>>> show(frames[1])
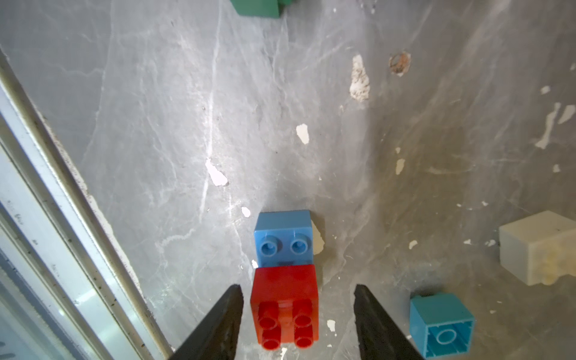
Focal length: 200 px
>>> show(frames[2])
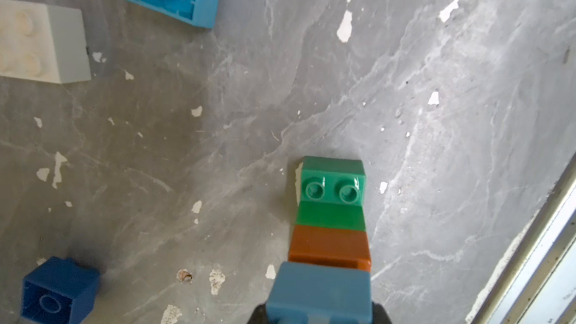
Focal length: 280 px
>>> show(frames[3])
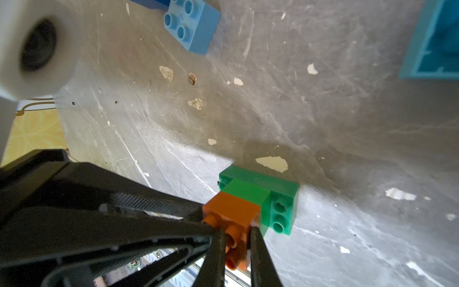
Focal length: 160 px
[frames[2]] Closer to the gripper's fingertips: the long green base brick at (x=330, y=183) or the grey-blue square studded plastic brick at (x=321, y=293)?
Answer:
grey-blue square studded plastic brick
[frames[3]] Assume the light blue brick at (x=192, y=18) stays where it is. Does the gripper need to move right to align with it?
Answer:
No.
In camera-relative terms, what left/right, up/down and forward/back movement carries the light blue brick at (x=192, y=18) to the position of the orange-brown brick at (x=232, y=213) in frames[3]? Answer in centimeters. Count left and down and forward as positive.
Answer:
-2.7, 11.5, -1.3
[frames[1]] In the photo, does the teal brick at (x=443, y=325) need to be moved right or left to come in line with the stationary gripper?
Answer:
left
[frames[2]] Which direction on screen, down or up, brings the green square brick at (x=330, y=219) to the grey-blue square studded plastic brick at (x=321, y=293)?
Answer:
down
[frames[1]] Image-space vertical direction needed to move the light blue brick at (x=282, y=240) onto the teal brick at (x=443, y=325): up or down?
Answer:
down
